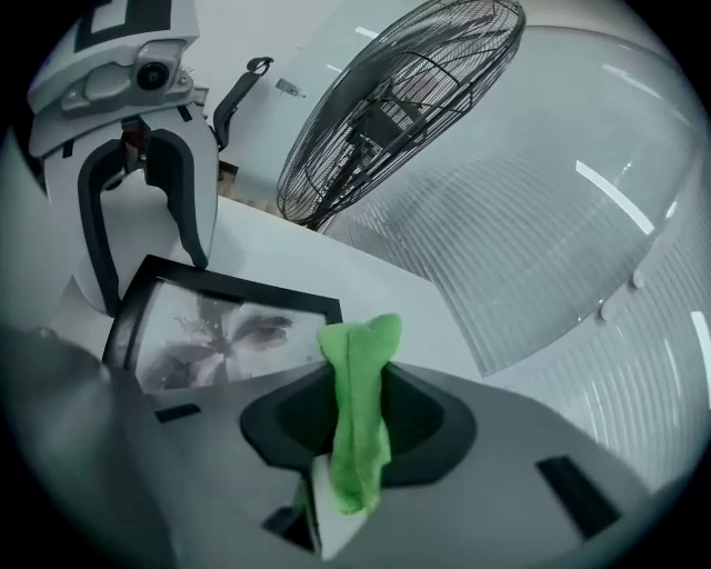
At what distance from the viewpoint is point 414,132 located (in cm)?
12.0

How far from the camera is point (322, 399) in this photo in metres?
0.074

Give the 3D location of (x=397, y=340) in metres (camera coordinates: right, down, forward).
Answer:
(0.023, 0.038, 0.101)

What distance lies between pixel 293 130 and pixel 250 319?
160.5 cm

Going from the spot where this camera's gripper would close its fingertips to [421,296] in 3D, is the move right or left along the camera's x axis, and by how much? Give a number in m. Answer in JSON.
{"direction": "right", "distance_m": 0.132}

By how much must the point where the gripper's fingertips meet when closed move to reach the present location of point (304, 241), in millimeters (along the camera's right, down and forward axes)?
(-61, -101, 92)

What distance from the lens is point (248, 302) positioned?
0.102 meters

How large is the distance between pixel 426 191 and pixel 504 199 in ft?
1.031

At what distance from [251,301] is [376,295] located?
156mm

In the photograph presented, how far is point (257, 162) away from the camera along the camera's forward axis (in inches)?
47.10

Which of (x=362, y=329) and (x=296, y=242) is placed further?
(x=296, y=242)

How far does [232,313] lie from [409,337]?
0.201 m

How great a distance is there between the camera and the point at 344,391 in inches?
3.39

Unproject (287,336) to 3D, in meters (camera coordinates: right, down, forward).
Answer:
(-0.050, 0.038, 0.107)

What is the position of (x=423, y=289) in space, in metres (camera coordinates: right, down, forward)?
(0.141, 0.020, 0.359)

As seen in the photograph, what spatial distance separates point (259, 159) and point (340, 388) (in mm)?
1817

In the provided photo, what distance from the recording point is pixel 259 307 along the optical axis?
10.6 centimetres

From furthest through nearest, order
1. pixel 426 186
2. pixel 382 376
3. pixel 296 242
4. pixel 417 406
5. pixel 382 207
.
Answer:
pixel 382 207 → pixel 426 186 → pixel 296 242 → pixel 382 376 → pixel 417 406

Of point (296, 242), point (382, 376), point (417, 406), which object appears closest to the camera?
point (417, 406)

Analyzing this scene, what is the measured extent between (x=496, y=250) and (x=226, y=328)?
51.4 centimetres

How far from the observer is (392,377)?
84 mm

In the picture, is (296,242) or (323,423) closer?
(323,423)

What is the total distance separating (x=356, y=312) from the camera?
0.180 m

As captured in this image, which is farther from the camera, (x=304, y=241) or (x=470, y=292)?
(x=470, y=292)

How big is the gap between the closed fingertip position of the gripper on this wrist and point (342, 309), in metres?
0.069

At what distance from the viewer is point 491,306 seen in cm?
33.4

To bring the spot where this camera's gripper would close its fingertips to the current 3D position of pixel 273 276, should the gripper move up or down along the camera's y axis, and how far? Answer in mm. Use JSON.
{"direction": "up", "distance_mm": 57}
